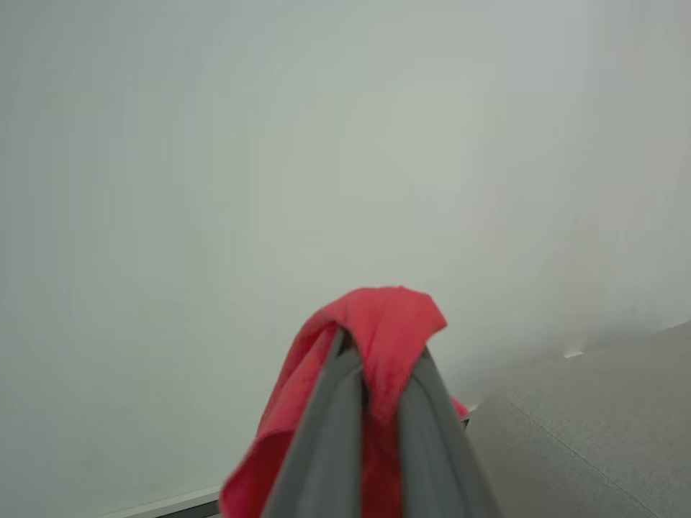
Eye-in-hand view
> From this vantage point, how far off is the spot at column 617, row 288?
Approximately 103.0 cm.
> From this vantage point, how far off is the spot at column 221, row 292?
Approximately 58.2 cm.
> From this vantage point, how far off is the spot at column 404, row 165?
Approximately 65.0 cm.
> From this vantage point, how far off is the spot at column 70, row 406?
Approximately 53.6 cm.
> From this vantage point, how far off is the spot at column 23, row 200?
Approximately 46.0 cm.
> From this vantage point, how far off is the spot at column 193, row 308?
Approximately 57.2 cm.
